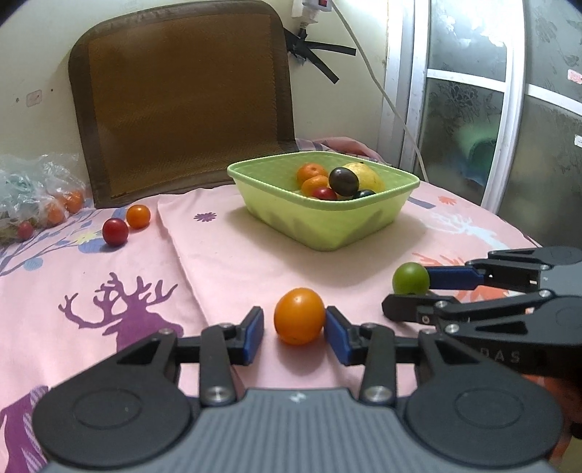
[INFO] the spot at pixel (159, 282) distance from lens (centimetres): 19.2
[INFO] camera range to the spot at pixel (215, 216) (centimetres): 29.6
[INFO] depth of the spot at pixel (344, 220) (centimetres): 21.1
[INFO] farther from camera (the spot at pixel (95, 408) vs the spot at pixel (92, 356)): spot at pixel (92, 356)
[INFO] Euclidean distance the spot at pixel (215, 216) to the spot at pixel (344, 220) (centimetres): 15.6
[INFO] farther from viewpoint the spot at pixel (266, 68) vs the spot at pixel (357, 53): spot at pixel (357, 53)
